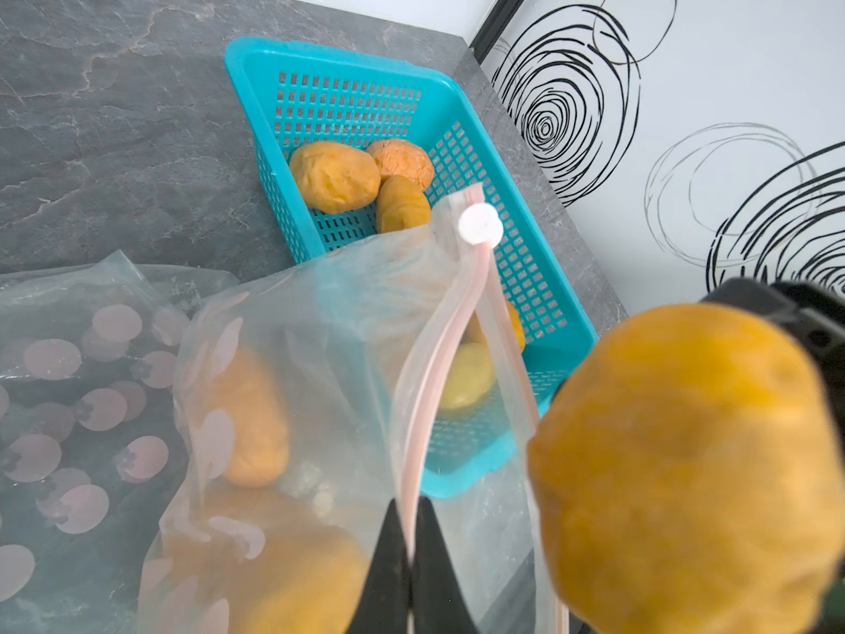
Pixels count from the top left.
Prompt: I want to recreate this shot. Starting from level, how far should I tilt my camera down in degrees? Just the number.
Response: 49

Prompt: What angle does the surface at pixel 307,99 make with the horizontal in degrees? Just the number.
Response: 77

